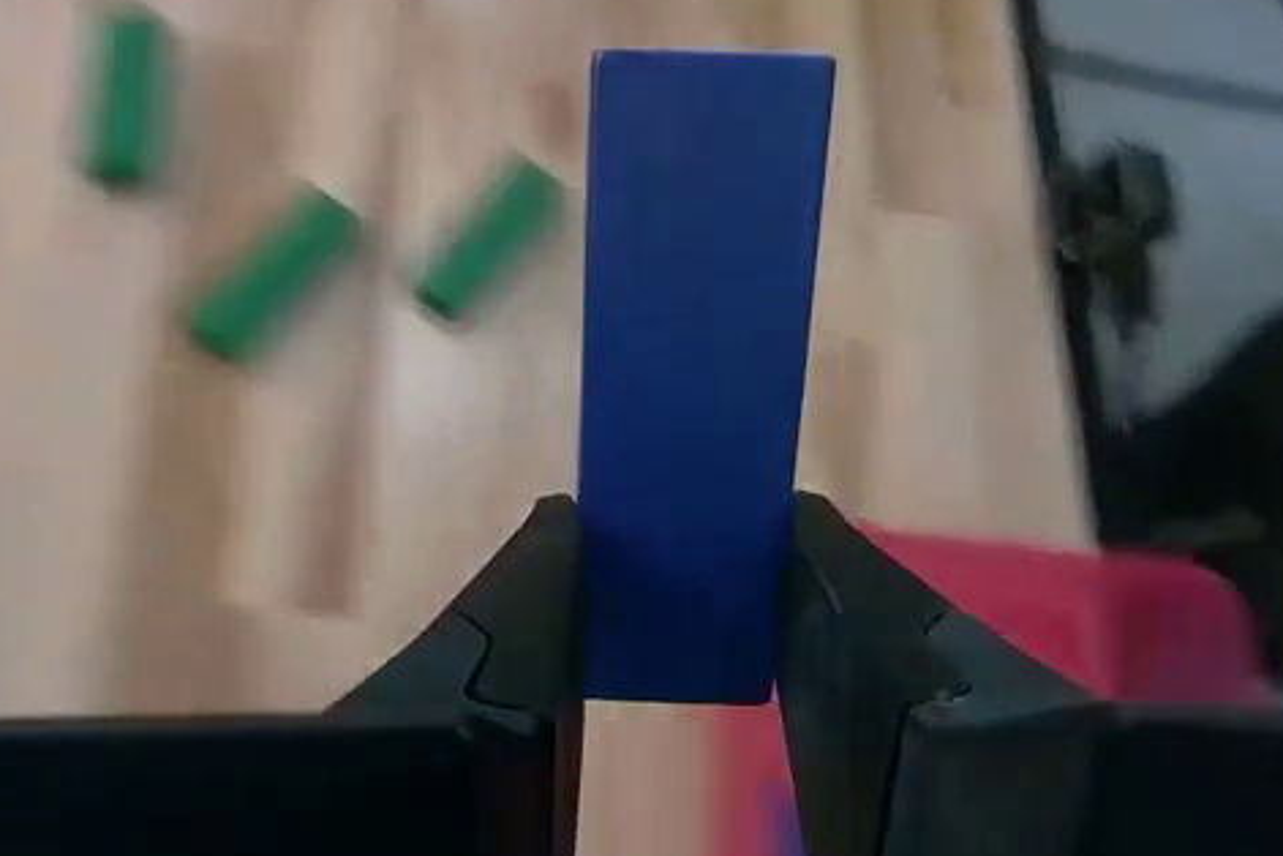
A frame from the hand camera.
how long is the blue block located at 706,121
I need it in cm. 7.0 centimetres
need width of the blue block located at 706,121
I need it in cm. 2.3 centimetres
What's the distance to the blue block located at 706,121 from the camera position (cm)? 8.8 centimetres
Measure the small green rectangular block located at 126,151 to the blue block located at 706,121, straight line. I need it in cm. 31.9 centimetres
